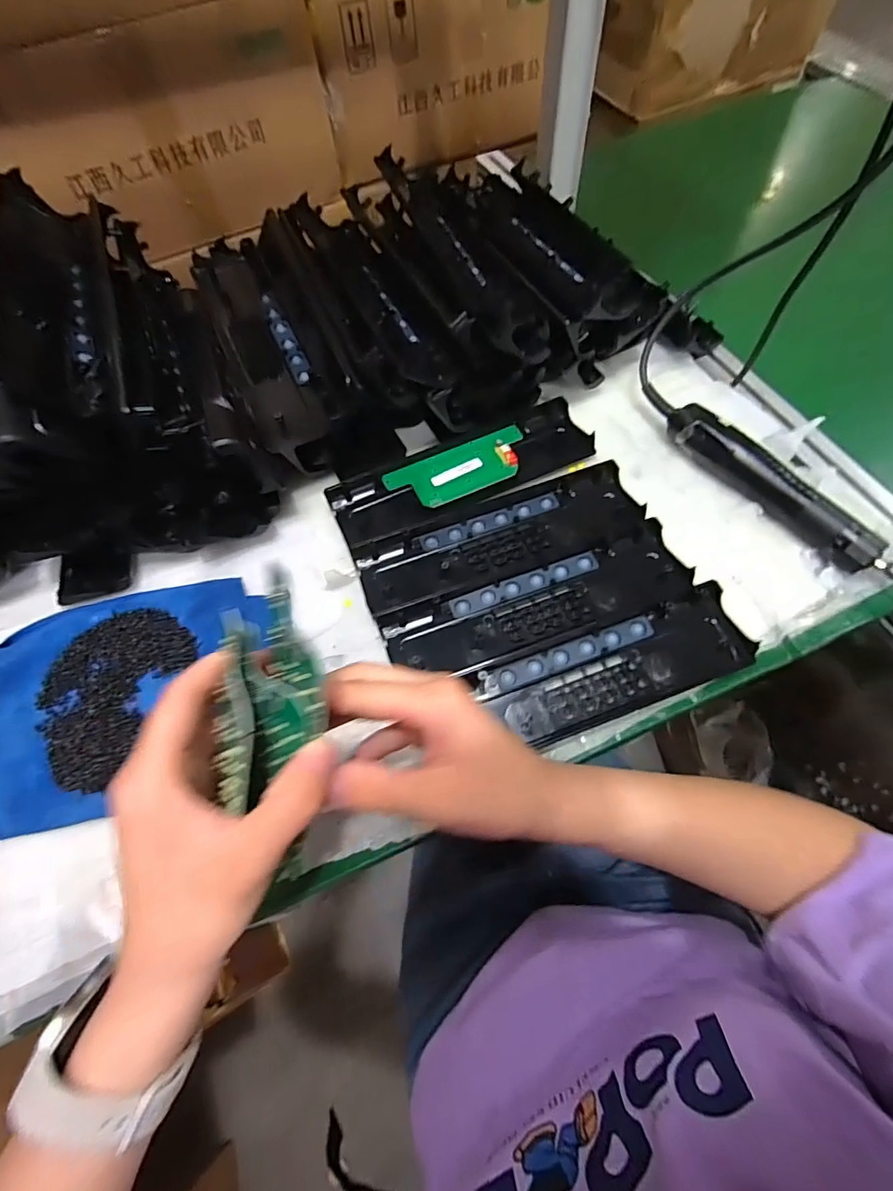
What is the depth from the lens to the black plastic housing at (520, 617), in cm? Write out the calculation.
Opposite edges: (396, 663), (670, 553)
Physical size across the view ≈ 23.5 cm
Apparent size = √((670 − 396)² + (663 − 553)²) = 295 px
Focal length ≈ 500 px
Depth = focal length × physical size / apparent size = 500 × 23.5 / 295 = 39.8 cm
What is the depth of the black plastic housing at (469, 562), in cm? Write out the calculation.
Opposite edges: (362, 588), (629, 495)
Physical size across the view ≈ 24.3 cm
Apparent size = √((629 − 362)² + (588 − 495)²) = 283 px
Depth = focal length × physical size / apparent size = 500 × 24.3 / 283 = 42.9 cm
